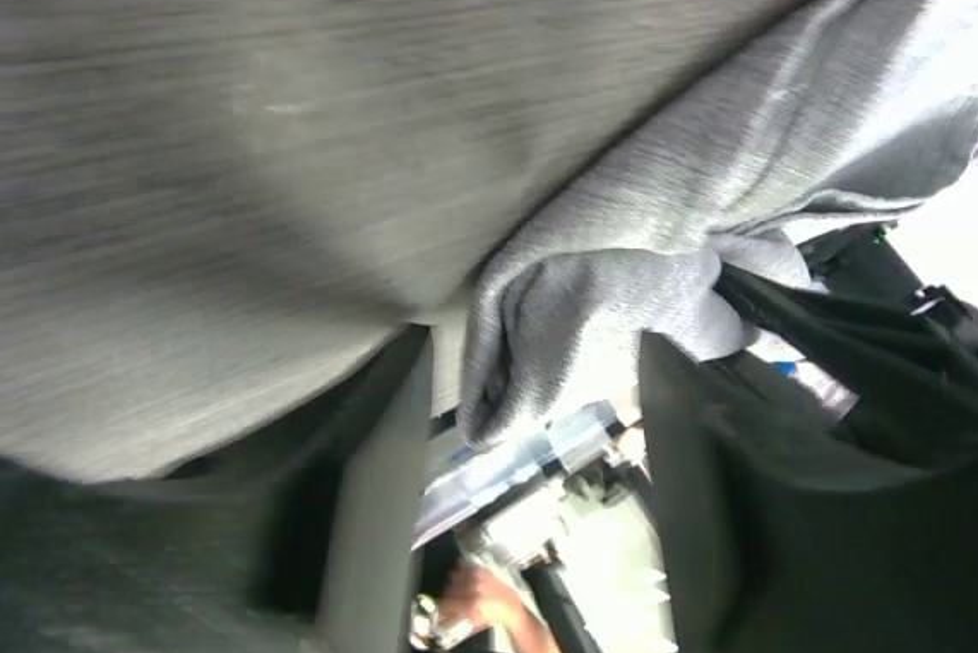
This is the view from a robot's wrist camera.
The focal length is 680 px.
[INFO] measured fingertip distance to the cloth at pixel [850, 112] (centimetres): 8
